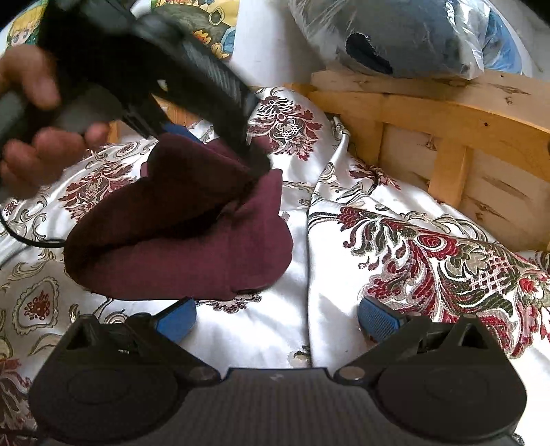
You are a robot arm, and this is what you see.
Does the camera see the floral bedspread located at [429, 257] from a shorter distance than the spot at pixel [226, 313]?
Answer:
Yes
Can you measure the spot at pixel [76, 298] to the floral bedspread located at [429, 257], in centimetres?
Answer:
27.7 cm
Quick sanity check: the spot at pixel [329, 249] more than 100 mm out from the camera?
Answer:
Yes
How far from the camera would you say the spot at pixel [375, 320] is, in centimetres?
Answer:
10.5 cm
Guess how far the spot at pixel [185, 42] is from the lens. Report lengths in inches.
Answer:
3.2 in
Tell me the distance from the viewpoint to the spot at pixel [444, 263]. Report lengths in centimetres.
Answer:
13.2 cm
